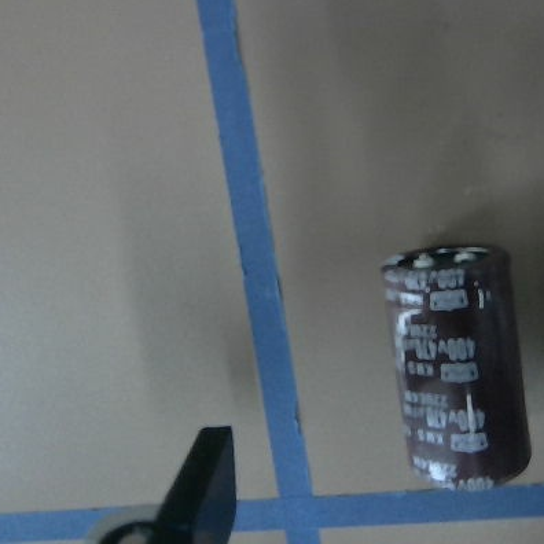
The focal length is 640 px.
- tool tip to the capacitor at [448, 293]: 1.9 in
